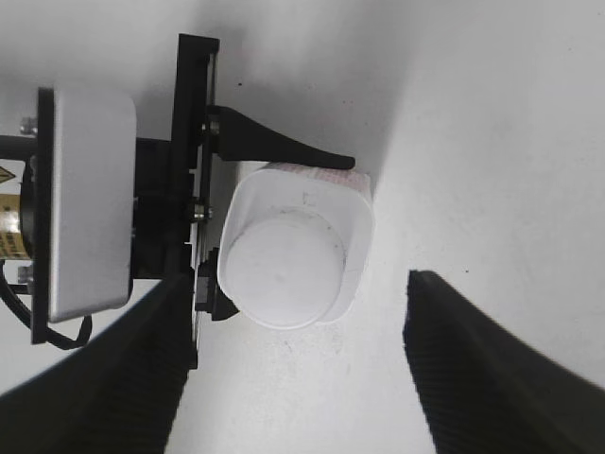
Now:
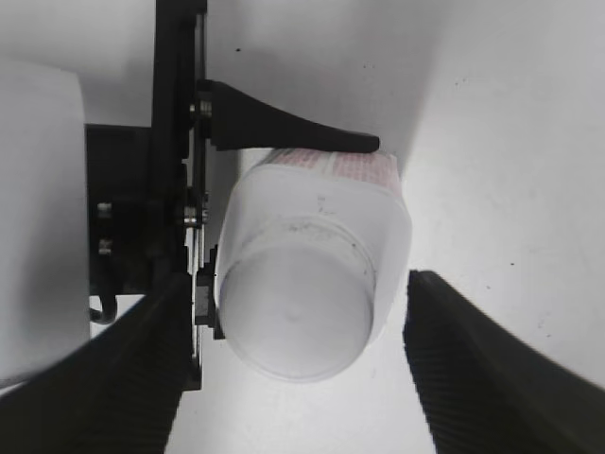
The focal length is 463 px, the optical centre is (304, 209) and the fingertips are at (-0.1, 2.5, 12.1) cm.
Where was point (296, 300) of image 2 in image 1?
[284, 264]
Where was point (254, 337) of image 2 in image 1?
[250, 291]
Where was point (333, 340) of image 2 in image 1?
[311, 296]
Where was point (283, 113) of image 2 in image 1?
[278, 135]
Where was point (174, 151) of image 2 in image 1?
[187, 161]
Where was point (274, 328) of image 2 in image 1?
[266, 285]
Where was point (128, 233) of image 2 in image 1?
[149, 221]
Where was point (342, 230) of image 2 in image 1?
[320, 217]
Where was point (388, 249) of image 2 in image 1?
[356, 234]
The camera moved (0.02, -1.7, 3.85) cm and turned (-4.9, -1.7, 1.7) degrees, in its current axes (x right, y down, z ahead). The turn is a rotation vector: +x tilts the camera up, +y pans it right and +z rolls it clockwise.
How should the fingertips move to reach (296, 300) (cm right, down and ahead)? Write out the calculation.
In image 1: (284, 264)
Lens distortion: small
Corrected for the turn = (284, 264) rotated by (4.9, 1.7, -1.7) degrees = (299, 224)
Disparity in y = 224 - 300 = -76 px
Pixels from centre = 224 - 209 = 15 px
Depth = (focal length * move down - pixels from centre * move ahead) / disparity = (463 * (-1.7) - 15 * 3.85) / (-76) = (-787.1 - 57.75) / (-76) = -844.85 / (-76) = 11.1 cm
Right of the camera = (x - centre x) * depth / focal length = (296 - 304) * 11.1 / 463 = -0.2 cm
Down from the camera = (y - centre y) * depth / focal length = (300 - 209) * 11.1 / 463 = 2.2 cm
From the fingertips = (right, down, depth) - fingertips = (-0.2, 2.2, 11.1) - (-0.1, 2.5, 12.1) = (-0.1, -0.3, -1.0) cm
Between the fingers? yes
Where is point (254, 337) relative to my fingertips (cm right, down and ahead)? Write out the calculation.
In image 1: (250, 291)
Lens distortion: small
Corrected for the turn = (250, 291) rotated by (4.9, 1.7, -1.7) degrees = (266, 252)
Disparity in y = 252 - 337 = -85 px
Pixels from centre = 252 - 209 = 43 px
Depth = (focal length * move down - pixels from centre * move ahead) / disparity = (463 * (-1.7) - 43 * 3.85) / (-85) = (-787.1 - 165.55) / (-85) = -952.65 / (-85) = 11.2 cm
Right of the camera = (x - centre x) * depth / focal length = (254 - 304) * 11.2 / 463 = -1.2 cm
Down from the camera = (y - centre y) * depth / focal length = (337 - 209) * 11.2 / 463 = 3.1 cm
From the fingertips = (right, down, depth) - fingertips = (-1.2, 3.1, 11.2) - (-0.1, 2.5, 12.1) = (-1.1, 0.6, -0.9) cm
Between the fingers? yes
